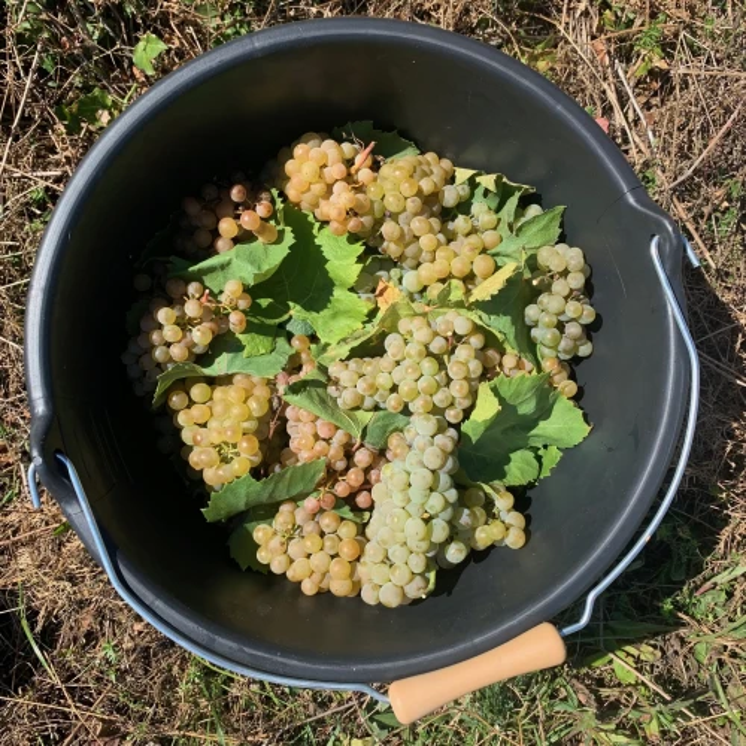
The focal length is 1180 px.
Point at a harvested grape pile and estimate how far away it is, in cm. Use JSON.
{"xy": [364, 360], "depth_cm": 69.7}
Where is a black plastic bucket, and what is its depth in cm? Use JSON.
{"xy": [245, 135], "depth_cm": 70.7}
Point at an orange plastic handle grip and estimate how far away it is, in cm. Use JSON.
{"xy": [476, 673], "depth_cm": 63.2}
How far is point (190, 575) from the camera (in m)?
0.68
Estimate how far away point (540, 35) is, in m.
0.85
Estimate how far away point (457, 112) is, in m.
0.70
